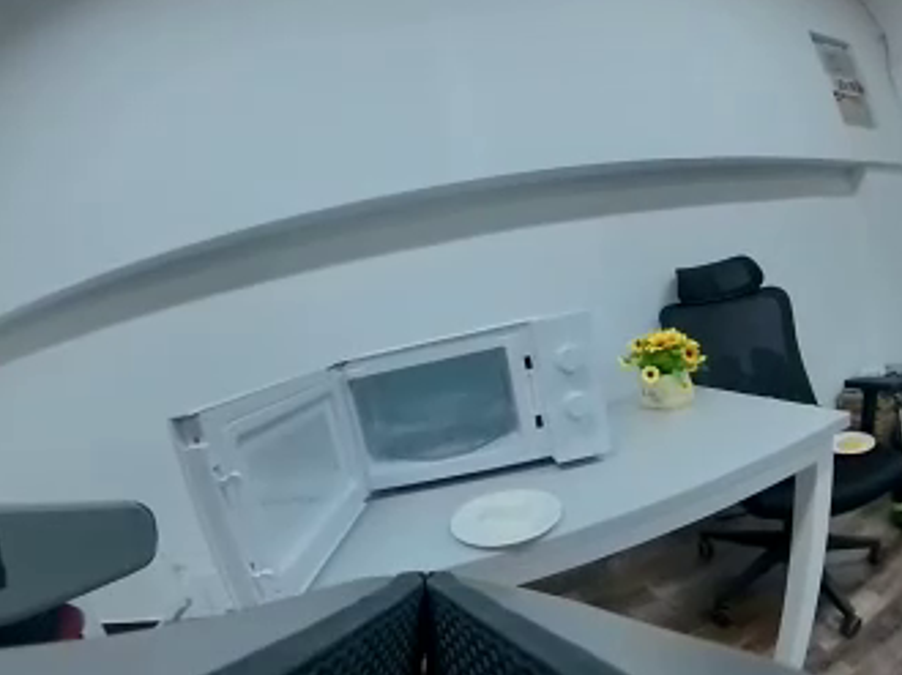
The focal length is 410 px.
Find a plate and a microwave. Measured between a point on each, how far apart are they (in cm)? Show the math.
Plate: pixel (504, 517), depth ≈ 53.8 cm
Microwave: pixel (280, 465), depth ≈ 48.2 cm
Difference across the image ≈ 29.7 cm
Depth difference = 53.8 − 48.2 = 5.6 cm
Total distance = √(difference across the image² + depth difference²) = √(29.7² + 5.6²) = 30.2 cm
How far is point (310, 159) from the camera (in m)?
1.242
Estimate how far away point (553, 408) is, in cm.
65.0
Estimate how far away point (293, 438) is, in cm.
52.9
